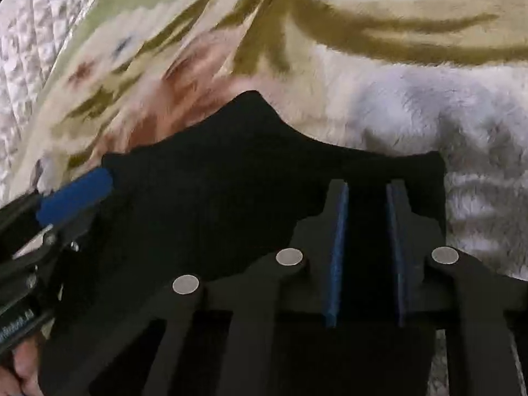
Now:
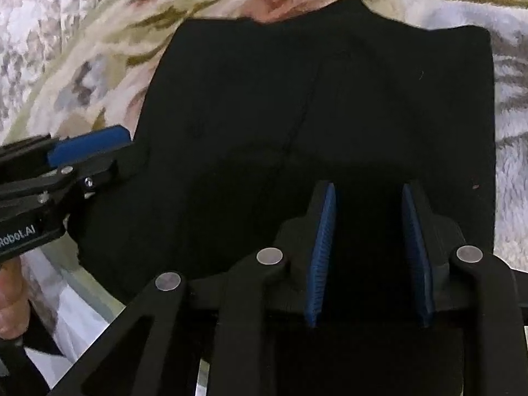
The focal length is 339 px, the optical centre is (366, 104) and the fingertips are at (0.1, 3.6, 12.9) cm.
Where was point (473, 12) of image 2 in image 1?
[422, 88]
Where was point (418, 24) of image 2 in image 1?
[342, 119]
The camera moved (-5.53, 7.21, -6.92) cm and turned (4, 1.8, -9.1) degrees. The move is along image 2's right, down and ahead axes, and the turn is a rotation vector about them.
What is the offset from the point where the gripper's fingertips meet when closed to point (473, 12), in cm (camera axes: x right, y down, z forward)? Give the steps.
Match in image 1: (422, 88)
Lens distortion: small
Corrected for the turn = (422, 88) rotated by (-4, -1.8, 9.1) degrees = (411, 120)
Parallax in y = 120 − 12 = 108 px
Pixels from centre = 120 − 104 = 16 px
Depth = (focal length × move down − pixels from centre × move ahead) ÷ parallax = (339 × 7.21 − 16 × (-6.92)) ÷ 108 = (2444.19 − (-110.72)) ÷ 108 = 2554.91 ÷ 108 = 23.7 cm
Right of the camera ≈ 8.0 cm
Down from the camera ≈ -6.8 cm
Offset = (right, down, depth) − fingertips = (8.0, -6.8, 23.7) − (0.1, 3.6, 12.9) = (7.9, -10.4, 10.8) cm
Would the fingertips close on that exact spot? no
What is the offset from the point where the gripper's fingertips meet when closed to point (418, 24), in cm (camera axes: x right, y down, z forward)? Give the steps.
Match in image 1: (342, 119)
Lens distortion: small
Corrected for the turn = (342, 119) rotated by (-4, -1.8, 9.1) degrees = (327, 138)
Parallax in y = 138 − 24 = 114 px
Pixels from centre = 138 − 104 = 34 px
Depth = (focal length × move down − pixels from centre × move ahead) ÷ parallax = (339 × 7.21 − 34 × (-6.92)) ÷ 114 = (2444.19 − (-235.28)) ÷ 114 = 2679.47 ÷ 114 = 23.5 cm
Right of the camera ≈ 3.8 cm
Down from the camera ≈ -5.7 cm
Offset = (right, down, depth) − fingertips = (3.8, -5.7, 23.5) − (0.1, 3.6, 12.9) = (3.7, -9.3, 10.6) cm
Would the fingertips close on that exact spot? no
